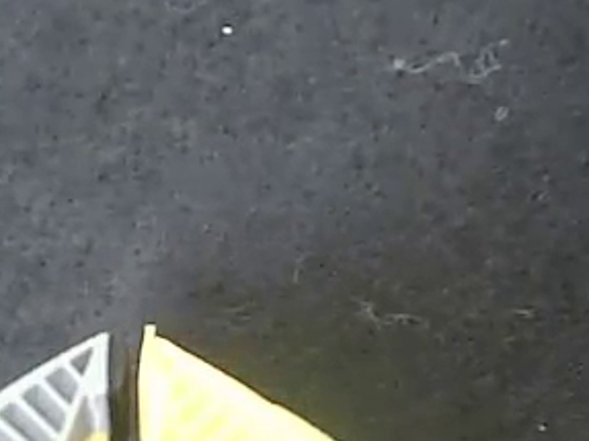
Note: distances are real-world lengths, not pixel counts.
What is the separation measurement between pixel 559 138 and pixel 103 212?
0.064m

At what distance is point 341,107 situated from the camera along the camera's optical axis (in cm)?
13.1

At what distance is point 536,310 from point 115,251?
61 mm

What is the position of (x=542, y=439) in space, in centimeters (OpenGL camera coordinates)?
(3.6, -3.2, -14.5)

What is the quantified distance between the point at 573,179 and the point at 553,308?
0.74 inches

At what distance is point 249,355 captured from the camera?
137 millimetres

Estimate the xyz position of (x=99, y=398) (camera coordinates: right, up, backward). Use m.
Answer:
(-0.024, -0.022, -0.115)

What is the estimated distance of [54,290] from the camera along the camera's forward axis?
132mm

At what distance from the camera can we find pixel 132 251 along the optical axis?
132 mm

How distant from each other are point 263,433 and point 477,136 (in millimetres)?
54

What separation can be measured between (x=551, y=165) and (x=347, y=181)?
28mm

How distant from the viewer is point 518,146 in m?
0.135

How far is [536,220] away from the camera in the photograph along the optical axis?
0.137 metres

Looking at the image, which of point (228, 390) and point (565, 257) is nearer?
point (228, 390)

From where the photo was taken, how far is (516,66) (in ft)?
0.435

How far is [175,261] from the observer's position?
5.24 inches

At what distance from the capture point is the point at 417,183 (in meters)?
0.134

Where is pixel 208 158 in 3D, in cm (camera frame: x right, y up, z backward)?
(-1.2, 0.9, -13.1)

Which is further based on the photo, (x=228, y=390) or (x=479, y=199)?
(x=479, y=199)

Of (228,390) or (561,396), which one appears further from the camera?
(561,396)

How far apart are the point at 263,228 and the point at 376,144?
0.020 meters
